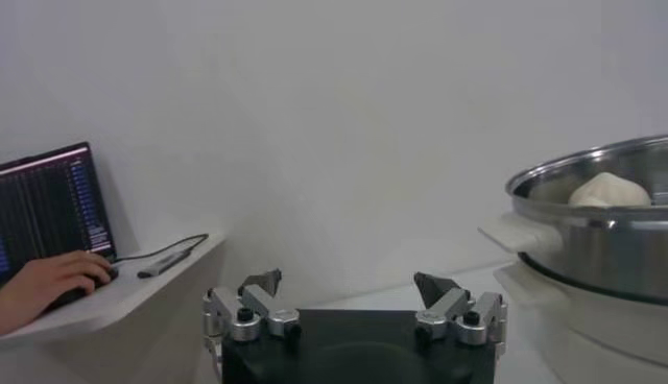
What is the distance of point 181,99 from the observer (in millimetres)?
696

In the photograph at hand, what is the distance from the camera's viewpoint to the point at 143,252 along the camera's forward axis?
75.6 centimetres

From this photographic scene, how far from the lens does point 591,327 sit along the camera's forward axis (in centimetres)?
30.2

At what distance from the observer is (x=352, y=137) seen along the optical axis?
674 mm

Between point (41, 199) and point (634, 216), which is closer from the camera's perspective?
point (634, 216)

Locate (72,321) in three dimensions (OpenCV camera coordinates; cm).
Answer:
(-31.9, 15.6, 41.2)

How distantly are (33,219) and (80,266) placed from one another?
14.21 inches

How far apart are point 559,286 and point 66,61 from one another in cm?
93.4

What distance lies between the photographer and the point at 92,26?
2.263 feet

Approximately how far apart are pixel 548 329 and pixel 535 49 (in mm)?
494

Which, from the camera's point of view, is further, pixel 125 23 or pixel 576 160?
pixel 125 23

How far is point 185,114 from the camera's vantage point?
699 millimetres

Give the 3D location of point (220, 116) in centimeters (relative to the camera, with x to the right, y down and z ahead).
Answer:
(-23.2, -15.6, 69.3)

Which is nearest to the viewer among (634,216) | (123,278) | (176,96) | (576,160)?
(634,216)

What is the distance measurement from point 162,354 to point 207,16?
2.464ft

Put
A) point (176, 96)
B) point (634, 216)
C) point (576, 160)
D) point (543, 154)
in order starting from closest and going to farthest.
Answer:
1. point (634, 216)
2. point (576, 160)
3. point (543, 154)
4. point (176, 96)

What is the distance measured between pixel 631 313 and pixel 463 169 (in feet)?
1.390

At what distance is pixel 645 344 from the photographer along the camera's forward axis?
266 millimetres

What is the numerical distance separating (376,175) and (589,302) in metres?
0.433

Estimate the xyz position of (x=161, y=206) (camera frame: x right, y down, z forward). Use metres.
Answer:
(-0.376, 0.027, 0.736)

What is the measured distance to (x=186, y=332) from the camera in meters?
0.783

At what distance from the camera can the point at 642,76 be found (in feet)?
1.967
